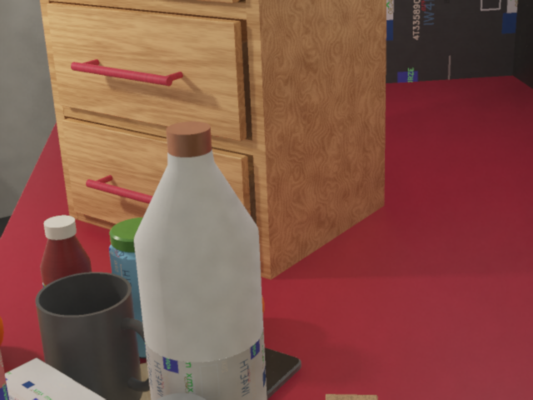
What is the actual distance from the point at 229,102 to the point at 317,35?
0.141 meters

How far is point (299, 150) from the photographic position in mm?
1040

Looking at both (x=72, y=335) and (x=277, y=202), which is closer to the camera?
(x=72, y=335)

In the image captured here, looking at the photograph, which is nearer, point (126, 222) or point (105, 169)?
point (126, 222)

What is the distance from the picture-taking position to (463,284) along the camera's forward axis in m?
1.014

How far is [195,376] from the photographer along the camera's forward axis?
60.2 cm

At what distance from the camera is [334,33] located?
3.448ft

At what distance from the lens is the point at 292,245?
1070 mm

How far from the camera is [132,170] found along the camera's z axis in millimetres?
1118

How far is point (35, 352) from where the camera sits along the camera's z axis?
35.95 inches

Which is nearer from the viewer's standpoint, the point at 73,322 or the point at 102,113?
the point at 73,322

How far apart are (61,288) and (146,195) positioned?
0.266 meters

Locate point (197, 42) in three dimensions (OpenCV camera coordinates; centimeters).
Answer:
(-7.8, -17.9, 97.6)

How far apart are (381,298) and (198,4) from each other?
0.395 meters

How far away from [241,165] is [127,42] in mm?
213

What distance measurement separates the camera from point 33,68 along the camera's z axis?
307.8 cm

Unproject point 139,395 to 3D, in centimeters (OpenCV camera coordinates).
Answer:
(-12.1, 18.7, 82.3)

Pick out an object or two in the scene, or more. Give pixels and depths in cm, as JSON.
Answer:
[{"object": "bottle", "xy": [200, 279], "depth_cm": 57.4}]
